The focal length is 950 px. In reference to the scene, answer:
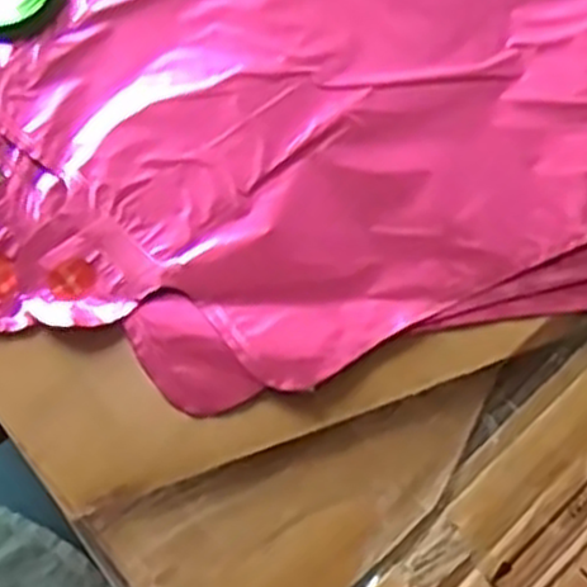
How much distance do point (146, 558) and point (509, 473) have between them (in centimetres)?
10.9

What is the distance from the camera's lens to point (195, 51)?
34.8 centimetres

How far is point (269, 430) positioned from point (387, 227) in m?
0.08

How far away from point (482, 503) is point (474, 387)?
0.04 m

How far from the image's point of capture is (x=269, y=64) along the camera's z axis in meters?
0.34

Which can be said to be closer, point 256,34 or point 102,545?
point 102,545

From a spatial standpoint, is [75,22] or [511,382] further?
[75,22]

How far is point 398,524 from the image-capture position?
0.941ft

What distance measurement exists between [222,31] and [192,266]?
0.319 ft

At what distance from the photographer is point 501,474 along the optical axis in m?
0.29

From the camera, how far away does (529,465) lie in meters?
0.29

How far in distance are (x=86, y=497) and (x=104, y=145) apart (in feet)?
0.39

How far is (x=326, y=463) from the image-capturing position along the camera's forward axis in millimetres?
292

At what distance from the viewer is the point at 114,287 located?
0.31m

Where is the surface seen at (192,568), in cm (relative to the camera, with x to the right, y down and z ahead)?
(-2.9, 7.9, 28.4)

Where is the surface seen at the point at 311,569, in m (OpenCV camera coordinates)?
(0.005, 0.080, 0.284)

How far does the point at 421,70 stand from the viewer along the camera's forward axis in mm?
341

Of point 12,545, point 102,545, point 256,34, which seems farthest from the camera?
point 12,545

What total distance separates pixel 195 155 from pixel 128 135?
2.6cm

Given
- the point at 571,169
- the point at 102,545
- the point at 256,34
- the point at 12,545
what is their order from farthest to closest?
the point at 12,545, the point at 256,34, the point at 571,169, the point at 102,545

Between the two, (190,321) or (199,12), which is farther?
(199,12)

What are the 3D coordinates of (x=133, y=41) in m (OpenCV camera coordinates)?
(-0.060, -0.094, 0.351)

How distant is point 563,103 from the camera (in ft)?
1.08
